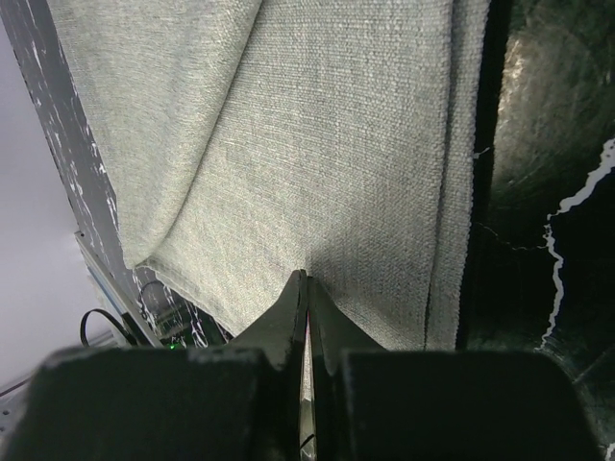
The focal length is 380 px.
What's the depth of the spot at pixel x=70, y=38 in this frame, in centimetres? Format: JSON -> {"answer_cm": 22.2}
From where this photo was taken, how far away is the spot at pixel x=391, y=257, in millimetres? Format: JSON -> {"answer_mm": 117}
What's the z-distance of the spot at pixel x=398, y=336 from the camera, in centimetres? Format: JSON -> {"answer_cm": 12.9}
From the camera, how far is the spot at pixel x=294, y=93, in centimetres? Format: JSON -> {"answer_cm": 12.2}
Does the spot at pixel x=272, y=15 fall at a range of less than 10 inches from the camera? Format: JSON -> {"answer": true}
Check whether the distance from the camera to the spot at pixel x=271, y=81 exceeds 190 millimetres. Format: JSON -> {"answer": false}
